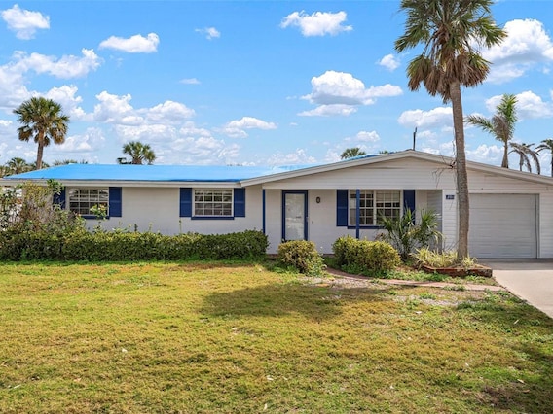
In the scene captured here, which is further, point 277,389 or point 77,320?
point 77,320

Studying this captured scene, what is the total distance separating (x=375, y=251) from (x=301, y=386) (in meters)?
6.88

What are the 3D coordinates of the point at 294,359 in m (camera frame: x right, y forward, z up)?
(0.21, 4.97, -1.76)

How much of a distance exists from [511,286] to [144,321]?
25.6ft

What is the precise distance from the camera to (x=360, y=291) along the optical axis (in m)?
8.72

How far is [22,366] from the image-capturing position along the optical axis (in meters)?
4.73

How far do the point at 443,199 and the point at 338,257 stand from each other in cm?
438

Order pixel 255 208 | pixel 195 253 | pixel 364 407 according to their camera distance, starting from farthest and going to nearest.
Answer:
1. pixel 255 208
2. pixel 195 253
3. pixel 364 407

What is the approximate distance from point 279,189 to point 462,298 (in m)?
8.16

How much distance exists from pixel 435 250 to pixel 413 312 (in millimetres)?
6865

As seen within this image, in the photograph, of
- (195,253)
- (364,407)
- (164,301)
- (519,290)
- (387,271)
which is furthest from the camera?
(195,253)

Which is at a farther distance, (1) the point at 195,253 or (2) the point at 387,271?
(1) the point at 195,253

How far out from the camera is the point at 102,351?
517 centimetres

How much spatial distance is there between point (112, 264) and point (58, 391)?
7913mm

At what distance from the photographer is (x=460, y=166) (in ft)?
36.5

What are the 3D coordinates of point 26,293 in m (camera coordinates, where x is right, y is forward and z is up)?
(-4.83, 8.37, -1.67)

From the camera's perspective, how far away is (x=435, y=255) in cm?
1166

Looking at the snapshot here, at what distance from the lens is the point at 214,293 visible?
8.20 meters

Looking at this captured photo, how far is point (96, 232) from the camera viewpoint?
13.1 metres

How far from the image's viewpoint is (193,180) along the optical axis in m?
14.7

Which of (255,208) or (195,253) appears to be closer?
(195,253)

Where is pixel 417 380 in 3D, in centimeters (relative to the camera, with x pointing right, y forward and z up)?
(147, 448, -182)

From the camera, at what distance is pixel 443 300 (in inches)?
315
